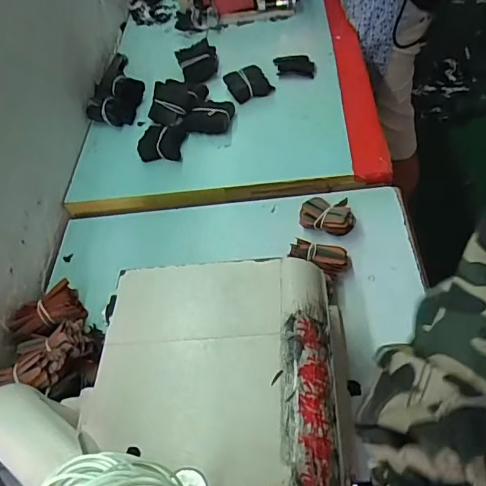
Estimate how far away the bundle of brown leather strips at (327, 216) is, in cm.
69.6
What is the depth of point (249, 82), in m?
0.893
